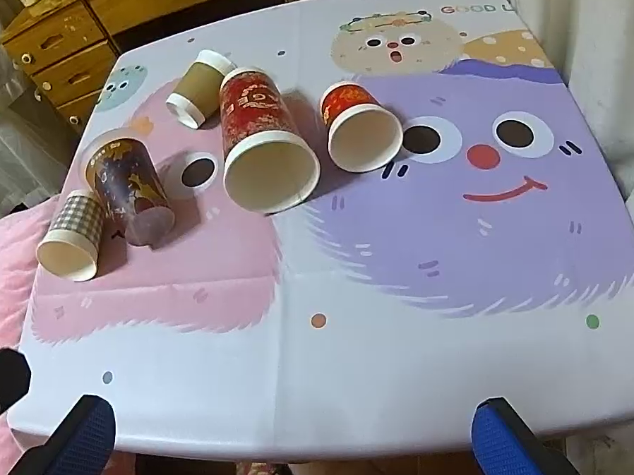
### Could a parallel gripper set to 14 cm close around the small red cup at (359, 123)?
yes

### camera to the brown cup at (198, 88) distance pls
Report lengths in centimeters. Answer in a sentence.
The camera sees the brown cup at (198, 88) at a depth of 48.0 cm.

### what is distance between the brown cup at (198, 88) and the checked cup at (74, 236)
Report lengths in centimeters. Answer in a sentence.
Going straight from the brown cup at (198, 88) to the checked cup at (74, 236) covers 22.9 cm.

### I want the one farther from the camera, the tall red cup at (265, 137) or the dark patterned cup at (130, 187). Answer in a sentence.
Of the tall red cup at (265, 137) and the dark patterned cup at (130, 187), the more distant from the viewpoint is the dark patterned cup.

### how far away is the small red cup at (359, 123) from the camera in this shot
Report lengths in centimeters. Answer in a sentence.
The small red cup at (359, 123) lies at roughly 37.6 cm from the camera.

